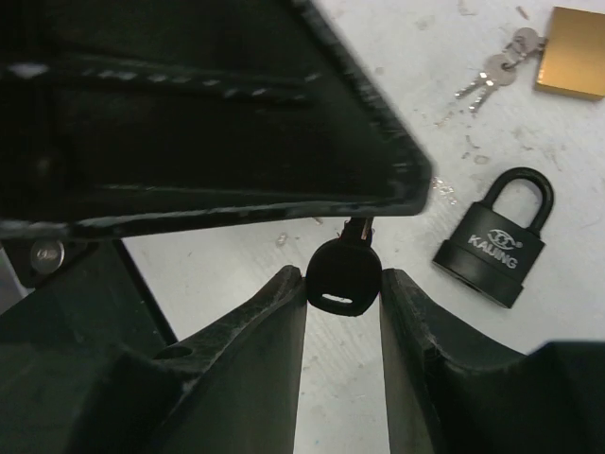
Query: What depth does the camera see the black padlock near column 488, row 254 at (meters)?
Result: Approximately 0.254 m.
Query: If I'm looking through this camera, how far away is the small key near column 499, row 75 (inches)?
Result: I'd say 11.4 in.
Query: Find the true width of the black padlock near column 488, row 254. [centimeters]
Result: Something like 5.1 cm.
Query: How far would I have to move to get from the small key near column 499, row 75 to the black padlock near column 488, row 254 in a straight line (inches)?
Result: Just about 5.1 in.
